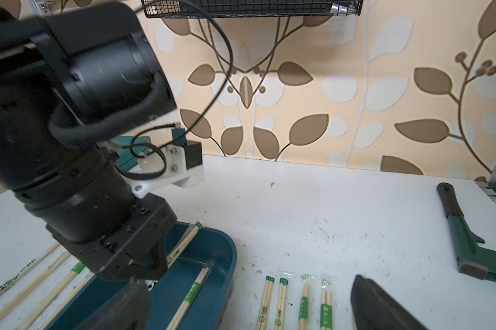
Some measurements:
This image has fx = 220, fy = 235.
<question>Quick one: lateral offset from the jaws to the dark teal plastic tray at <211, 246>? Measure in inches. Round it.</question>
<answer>left by 2 inches</answer>
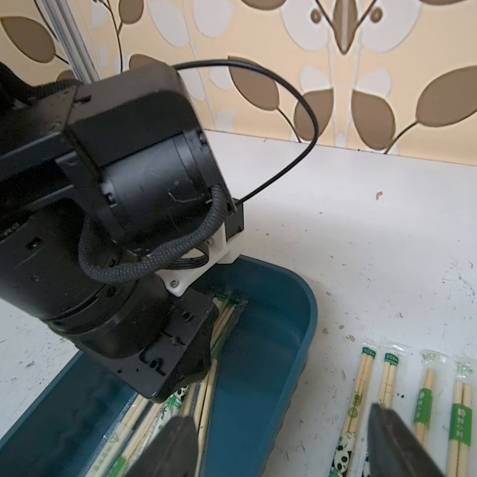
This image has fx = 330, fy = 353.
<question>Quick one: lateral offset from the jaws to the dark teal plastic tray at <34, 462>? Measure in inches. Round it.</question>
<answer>left by 7 inches</answer>
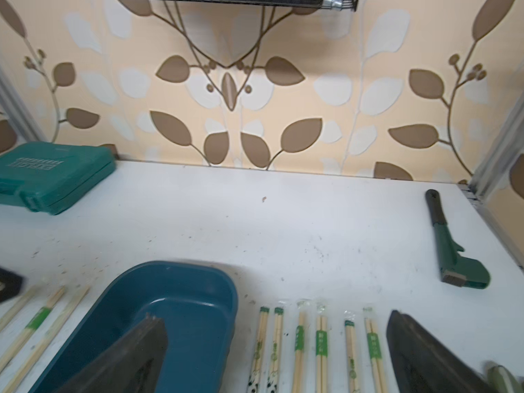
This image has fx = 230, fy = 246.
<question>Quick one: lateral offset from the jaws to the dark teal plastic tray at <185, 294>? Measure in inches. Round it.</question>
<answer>left by 5 inches</answer>
